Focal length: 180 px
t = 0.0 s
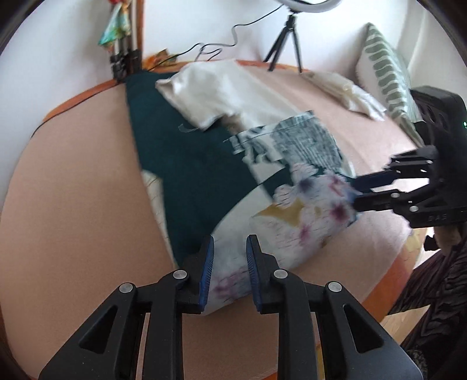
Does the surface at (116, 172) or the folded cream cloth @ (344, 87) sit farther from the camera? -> Between the surface at (116, 172) and the folded cream cloth @ (344, 87), the more distant from the lens is the folded cream cloth @ (344, 87).
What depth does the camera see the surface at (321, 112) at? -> From the lens, the surface at (321, 112) is about 0.280 meters away.
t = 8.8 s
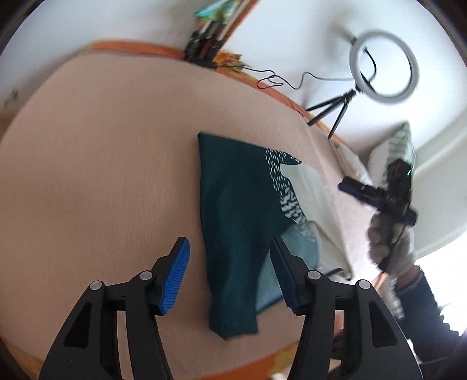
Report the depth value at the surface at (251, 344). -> By my estimate, the surface at (251, 344) is 0.133 meters from the camera.
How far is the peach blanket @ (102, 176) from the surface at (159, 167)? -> Straight-line distance, the peach blanket @ (102, 176) to the surface at (159, 167): 0.059 meters.
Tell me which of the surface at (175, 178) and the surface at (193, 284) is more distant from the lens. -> Seen from the camera, of the surface at (175, 178) and the surface at (193, 284) the further one is the surface at (175, 178).
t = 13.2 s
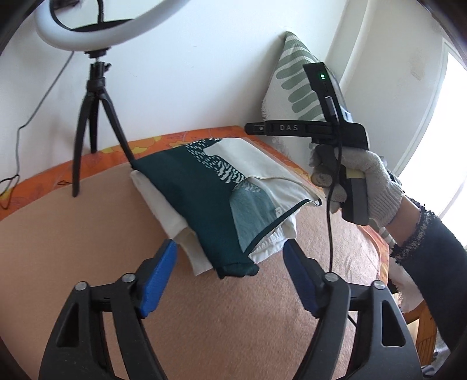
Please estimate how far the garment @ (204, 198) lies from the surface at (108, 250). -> Measured point to point, the garment @ (204, 198) and the surface at (108, 250) are 0.135 meters apart.
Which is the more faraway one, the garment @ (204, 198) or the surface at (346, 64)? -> Of the garment @ (204, 198) and the surface at (346, 64), the one farther from the camera is the surface at (346, 64).
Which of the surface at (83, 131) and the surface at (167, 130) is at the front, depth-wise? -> Between the surface at (83, 131) and the surface at (167, 130), the one that comes first in depth is the surface at (83, 131).
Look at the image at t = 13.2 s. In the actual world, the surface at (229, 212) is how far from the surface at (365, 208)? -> The 3D distance between the surface at (229, 212) and the surface at (365, 208) comes to 0.146 meters.
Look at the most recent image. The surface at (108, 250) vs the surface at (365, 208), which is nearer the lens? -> Between the surface at (108, 250) and the surface at (365, 208), the one closer to the camera is the surface at (365, 208).
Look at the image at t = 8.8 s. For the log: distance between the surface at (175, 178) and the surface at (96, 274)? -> A string stretched from the surface at (175, 178) to the surface at (96, 274) would measure 0.118 meters.
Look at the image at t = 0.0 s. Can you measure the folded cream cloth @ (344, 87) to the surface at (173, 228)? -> The folded cream cloth @ (344, 87) and the surface at (173, 228) sit about 0.460 meters from each other.
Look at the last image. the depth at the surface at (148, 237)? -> The surface at (148, 237) is at a depth of 0.203 meters.
